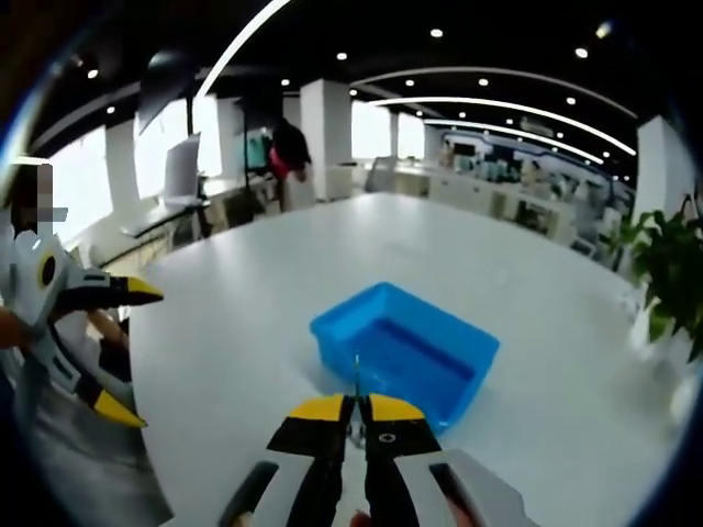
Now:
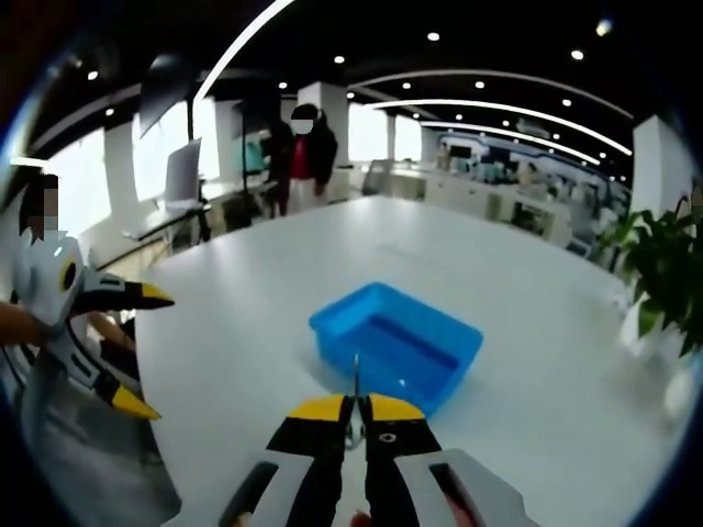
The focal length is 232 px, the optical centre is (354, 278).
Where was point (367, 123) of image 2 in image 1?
[370, 120]
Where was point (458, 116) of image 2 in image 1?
[461, 114]
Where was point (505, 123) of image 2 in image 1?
[509, 121]
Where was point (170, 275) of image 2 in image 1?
[168, 272]
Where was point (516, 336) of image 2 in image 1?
[528, 340]
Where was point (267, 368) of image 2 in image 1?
[266, 375]
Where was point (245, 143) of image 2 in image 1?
[247, 140]
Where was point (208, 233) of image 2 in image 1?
[208, 230]
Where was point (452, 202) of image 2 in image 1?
[455, 200]
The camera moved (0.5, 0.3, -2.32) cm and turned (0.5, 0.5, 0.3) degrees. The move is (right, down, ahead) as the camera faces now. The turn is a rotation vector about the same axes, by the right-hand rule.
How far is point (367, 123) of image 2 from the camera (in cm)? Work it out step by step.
Match in image 1: (370, 120)
Lens distortion: too large to triangulate
Estimated depth ≈ 405.3 cm
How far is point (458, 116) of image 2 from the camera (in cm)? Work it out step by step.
Match in image 1: (461, 114)
Lens distortion: too large to triangulate
Estimated depth ≈ 390.1 cm
